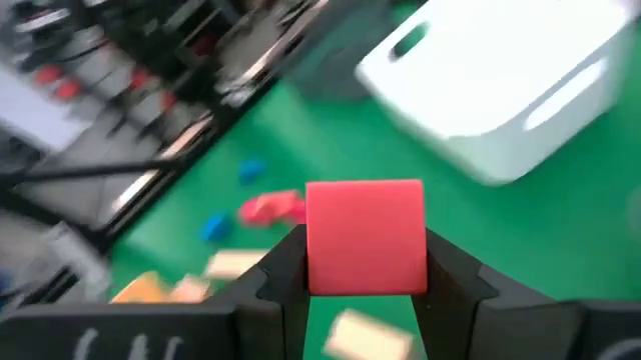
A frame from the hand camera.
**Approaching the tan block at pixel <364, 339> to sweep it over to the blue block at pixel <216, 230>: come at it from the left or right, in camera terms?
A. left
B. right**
B. right

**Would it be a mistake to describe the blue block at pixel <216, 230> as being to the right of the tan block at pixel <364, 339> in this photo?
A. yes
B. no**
A. yes

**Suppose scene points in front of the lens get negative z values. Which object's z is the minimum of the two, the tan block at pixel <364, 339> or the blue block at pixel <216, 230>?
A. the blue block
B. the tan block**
A. the blue block

